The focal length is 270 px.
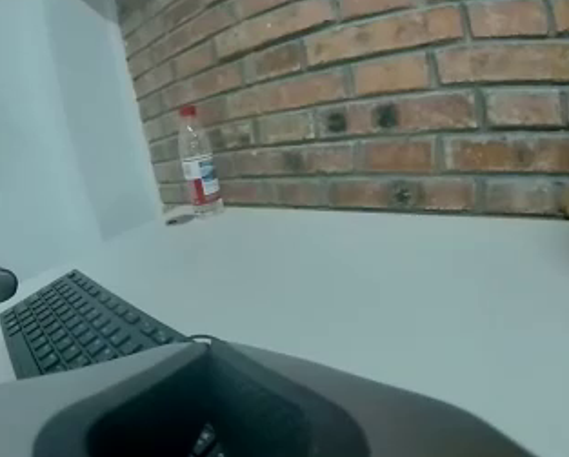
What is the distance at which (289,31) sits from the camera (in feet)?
1.303

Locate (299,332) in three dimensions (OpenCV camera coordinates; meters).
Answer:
(0.014, 0.088, 0.233)

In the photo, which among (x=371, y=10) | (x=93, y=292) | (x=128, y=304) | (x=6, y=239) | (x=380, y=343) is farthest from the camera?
(x=6, y=239)

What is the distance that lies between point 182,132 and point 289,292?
0.369m

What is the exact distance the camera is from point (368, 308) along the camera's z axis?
25.1 cm

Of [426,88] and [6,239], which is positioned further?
[6,239]

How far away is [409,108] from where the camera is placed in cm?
37.5

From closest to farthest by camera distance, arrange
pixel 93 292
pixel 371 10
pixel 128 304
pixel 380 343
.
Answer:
1. pixel 380 343
2. pixel 128 304
3. pixel 93 292
4. pixel 371 10

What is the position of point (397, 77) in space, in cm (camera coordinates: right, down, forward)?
(16.8, -20.8, 36.4)

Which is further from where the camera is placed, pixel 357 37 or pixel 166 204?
pixel 166 204

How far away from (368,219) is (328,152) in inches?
4.96

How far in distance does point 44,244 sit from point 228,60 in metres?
0.650

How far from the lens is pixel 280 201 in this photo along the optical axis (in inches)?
21.01

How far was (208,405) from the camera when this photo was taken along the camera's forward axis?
0.098 m

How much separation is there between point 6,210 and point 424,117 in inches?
34.71

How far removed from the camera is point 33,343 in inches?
7.27

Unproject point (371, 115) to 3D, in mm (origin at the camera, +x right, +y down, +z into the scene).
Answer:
(136, -165, 402)

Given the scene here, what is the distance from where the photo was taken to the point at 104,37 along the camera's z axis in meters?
0.511

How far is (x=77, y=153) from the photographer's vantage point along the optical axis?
1.669 feet

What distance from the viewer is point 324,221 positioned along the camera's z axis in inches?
17.83

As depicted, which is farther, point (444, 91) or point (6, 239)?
point (6, 239)

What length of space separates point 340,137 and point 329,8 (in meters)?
0.201

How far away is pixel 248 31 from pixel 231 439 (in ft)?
1.784
